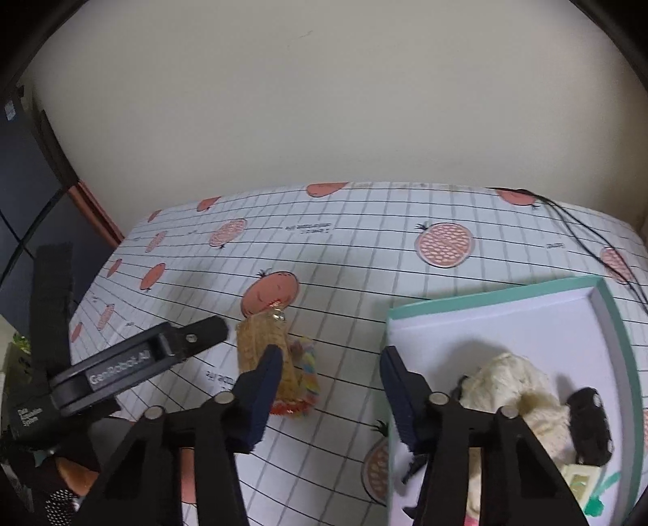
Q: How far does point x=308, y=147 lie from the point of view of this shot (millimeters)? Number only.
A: 370
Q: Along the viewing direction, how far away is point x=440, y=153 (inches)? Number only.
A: 12.0
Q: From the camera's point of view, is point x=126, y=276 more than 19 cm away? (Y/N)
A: Y
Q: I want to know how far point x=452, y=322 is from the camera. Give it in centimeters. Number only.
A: 18.7
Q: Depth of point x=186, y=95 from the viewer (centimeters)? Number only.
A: 34.1
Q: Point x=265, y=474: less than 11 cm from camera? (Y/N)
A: N
